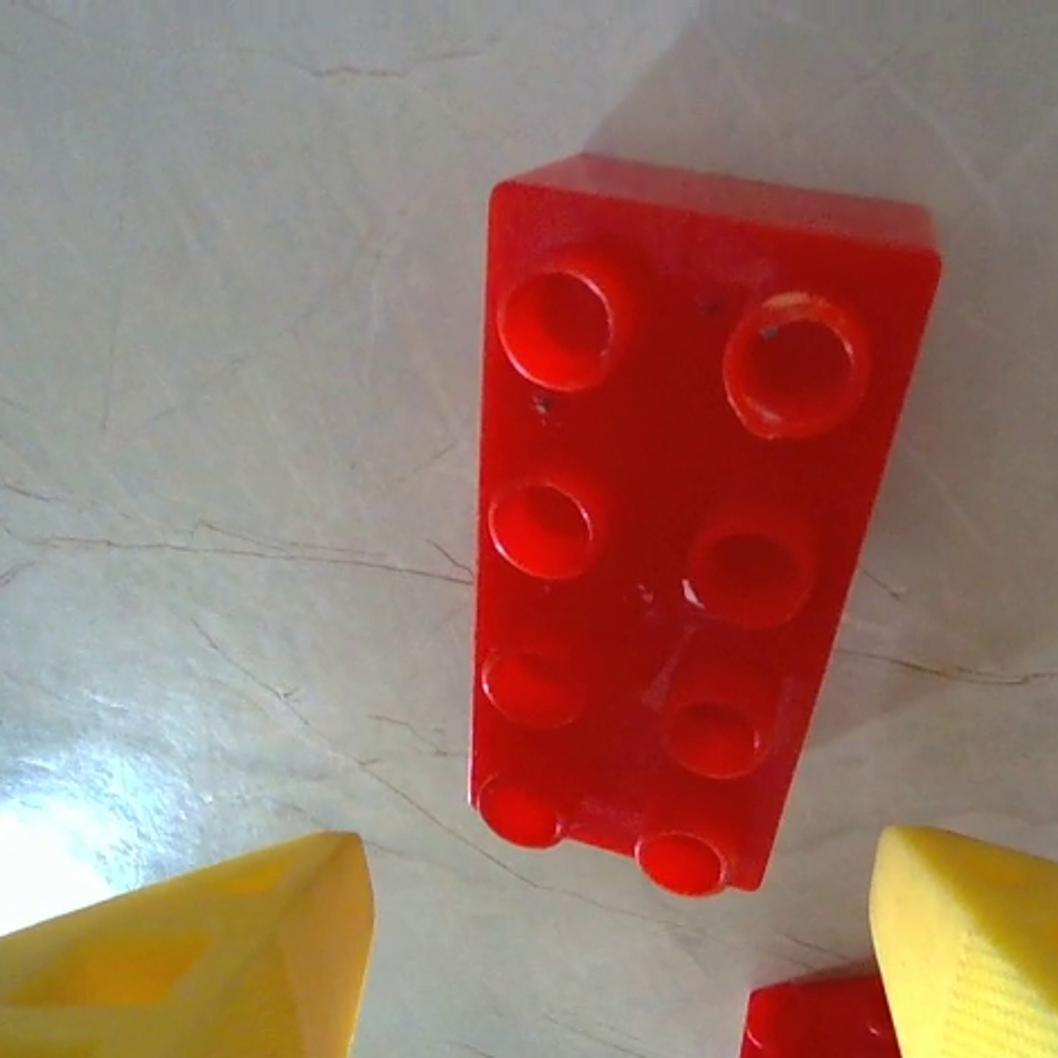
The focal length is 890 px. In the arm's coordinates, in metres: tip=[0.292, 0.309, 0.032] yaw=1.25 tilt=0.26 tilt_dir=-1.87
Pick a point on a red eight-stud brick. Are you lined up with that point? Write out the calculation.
Red eight-stud brick: at (694, 575)
Spot straight below the gripper: (657, 759)
Gap right in the image ≈ 0.008 m
Gap up in the image ≈ 0.040 m
Image right, in the arm's axes = (cos(yaw), sin(yaw)) = (cos(1.25), sin(1.25)) = (0.315, 0.949)
Image up, in the arm's axes = (-sin(yaw), cos(yaw)) = (-0.949, 0.315)
Move = gap right · image right + gap up · image up = 0.008 · (0.315, 0.949) + 0.040 · (-0.949, 0.315) = (-0.035, 0.020) m
Goal = tip + move = (0.292, 0.309) + (-0.035, 0.020) = (0.257, 0.329) m
Distance to move = √((-0.035)² + 0.020²) = 0.040 m
Lined up (within 0.02 m)? 0.040 ≥ 0.02, so no
